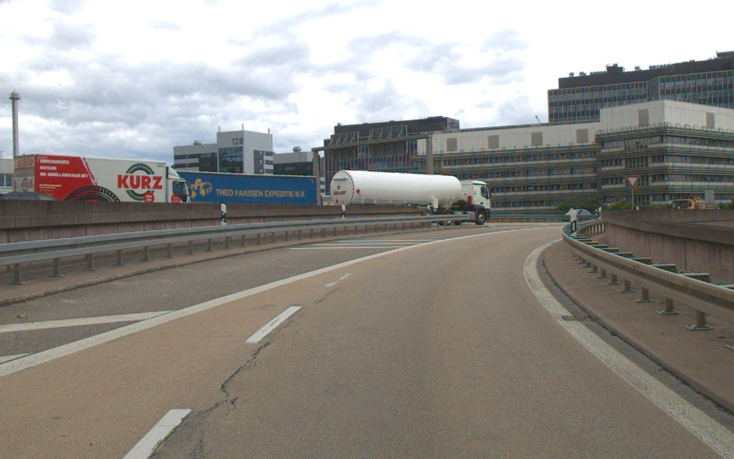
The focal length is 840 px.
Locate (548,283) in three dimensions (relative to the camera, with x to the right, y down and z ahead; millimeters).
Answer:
(3526, 1005, 16309)

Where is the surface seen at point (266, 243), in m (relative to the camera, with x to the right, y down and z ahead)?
(-3.28, 0.44, 27.57)

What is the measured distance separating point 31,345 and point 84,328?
121cm

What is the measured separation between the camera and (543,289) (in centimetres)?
1522

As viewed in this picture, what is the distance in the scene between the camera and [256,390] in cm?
695

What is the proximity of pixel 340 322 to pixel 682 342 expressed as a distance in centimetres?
414

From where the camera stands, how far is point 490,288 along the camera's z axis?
15342 mm

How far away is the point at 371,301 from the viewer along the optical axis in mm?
13044

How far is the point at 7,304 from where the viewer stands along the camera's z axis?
38.3ft

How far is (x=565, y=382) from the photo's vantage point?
732 cm

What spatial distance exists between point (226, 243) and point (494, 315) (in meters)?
16.3

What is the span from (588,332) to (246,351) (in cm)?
417

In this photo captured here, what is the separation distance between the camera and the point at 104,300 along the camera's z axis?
12.5m

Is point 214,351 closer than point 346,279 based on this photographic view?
Yes

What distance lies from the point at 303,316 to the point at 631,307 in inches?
180

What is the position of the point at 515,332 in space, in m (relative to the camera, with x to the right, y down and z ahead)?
(1.81, 1.19, 10.21)

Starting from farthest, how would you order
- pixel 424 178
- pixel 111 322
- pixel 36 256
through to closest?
pixel 424 178 → pixel 36 256 → pixel 111 322

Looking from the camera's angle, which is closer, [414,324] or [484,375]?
[484,375]

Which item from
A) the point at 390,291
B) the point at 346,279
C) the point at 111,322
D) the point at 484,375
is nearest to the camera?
the point at 484,375

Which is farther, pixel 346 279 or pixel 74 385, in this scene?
pixel 346 279

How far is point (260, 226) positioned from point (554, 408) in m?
19.9

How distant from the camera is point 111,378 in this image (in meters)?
7.28

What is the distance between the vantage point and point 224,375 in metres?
7.46
